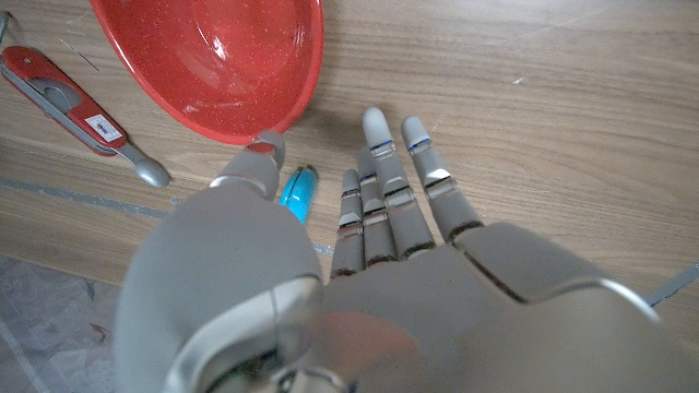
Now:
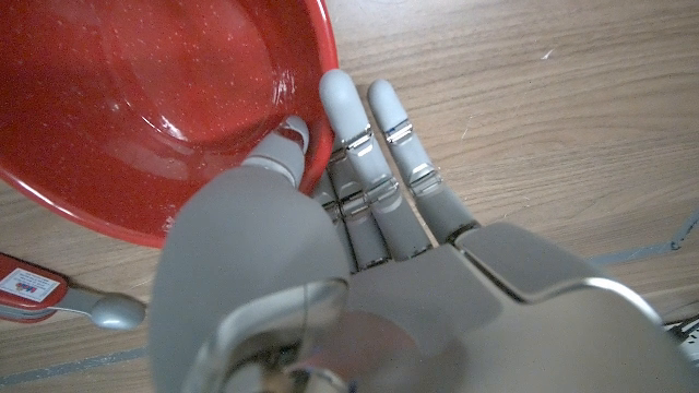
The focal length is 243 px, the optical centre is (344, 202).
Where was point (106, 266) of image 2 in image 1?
[152, 136]
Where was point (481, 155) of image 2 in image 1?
[446, 152]
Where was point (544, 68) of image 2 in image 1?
[514, 92]
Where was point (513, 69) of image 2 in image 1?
[486, 84]
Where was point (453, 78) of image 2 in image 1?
[431, 75]
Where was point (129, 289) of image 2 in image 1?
[163, 160]
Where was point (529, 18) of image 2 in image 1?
[505, 42]
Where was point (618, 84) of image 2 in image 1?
[586, 130]
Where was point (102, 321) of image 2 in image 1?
[141, 174]
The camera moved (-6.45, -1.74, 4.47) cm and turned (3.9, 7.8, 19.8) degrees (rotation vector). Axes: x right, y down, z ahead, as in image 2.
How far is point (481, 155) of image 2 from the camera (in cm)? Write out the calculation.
In image 1: (446, 152)
Lens distortion: small
Without the rotation = (446, 152) rotated by (-3.9, -7.8, -19.8) degrees = (390, 146)
Disparity in x = 390 - 481 = -91 px
Pixels from centre = 390 - 344 = 46 px
Depth = (focal length × move right - pixels from centre × move ahead) / disparity = (243 × (-6.45) - 46 × 4.47) / (-91) = (-1567.35 - 205.62) / (-91) = -1772.97 / (-91) = 19.5 cm
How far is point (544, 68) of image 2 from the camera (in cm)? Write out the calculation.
In image 1: (514, 92)
Lens distortion: small, but non-square pixels can throw off triangulation
Depth by eye ≈ 17.0 cm
